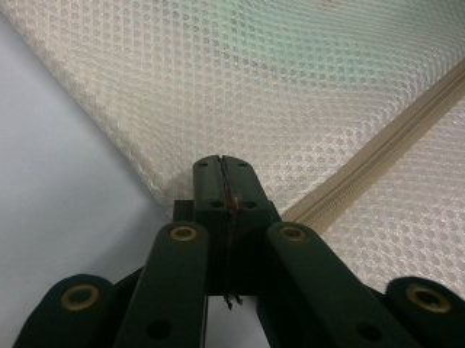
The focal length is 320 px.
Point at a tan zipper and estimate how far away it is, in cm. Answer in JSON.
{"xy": [317, 210], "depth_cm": 10.1}
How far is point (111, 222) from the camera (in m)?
0.109
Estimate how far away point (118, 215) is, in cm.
11.0
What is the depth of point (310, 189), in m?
0.104
